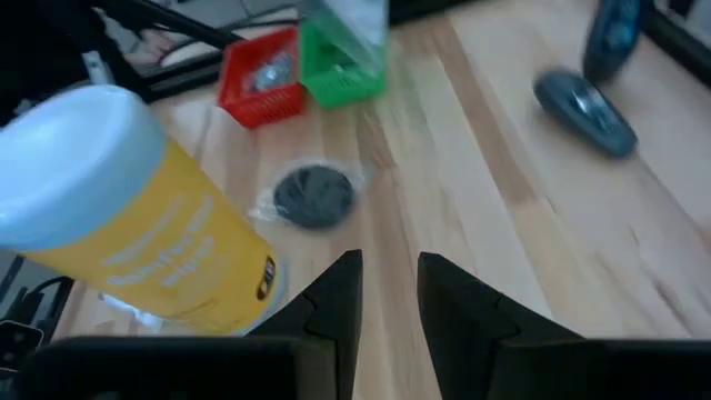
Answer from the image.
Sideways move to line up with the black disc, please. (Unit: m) left 0.056
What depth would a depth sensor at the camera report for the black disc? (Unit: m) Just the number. 0.406
